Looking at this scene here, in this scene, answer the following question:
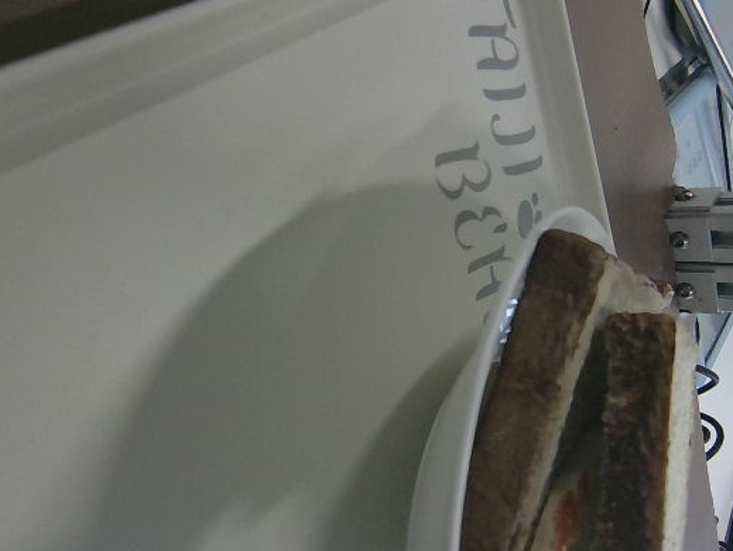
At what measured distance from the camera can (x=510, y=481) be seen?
0.14 meters

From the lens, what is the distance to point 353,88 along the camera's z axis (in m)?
0.17

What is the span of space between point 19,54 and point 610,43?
26.0cm

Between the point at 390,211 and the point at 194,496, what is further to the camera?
the point at 390,211

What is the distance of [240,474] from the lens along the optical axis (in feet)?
0.49

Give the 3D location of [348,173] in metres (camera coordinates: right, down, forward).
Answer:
(-0.005, -0.027, 0.173)

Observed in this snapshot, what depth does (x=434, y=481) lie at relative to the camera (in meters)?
0.16

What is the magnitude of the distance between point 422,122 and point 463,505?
0.11 meters

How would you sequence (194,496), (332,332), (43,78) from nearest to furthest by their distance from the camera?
1. (43,78)
2. (194,496)
3. (332,332)

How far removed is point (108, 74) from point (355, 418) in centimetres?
10.4

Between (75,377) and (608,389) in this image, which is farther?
(608,389)

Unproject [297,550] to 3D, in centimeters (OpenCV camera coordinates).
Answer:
(-1.7, 6.8, 16.4)

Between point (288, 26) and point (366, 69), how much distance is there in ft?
0.09

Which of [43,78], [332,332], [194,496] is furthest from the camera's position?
[332,332]

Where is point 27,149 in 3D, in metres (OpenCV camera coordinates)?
(-0.058, -0.022, 0.115)

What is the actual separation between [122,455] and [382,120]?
0.354 ft

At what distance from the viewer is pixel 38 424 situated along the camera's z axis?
11.8 centimetres

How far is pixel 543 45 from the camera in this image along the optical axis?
0.24m

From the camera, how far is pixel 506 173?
23.3 cm

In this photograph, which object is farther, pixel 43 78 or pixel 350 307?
pixel 350 307

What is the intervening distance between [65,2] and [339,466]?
0.12 m

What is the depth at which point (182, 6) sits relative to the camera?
5.35 inches

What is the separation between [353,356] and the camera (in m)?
0.18
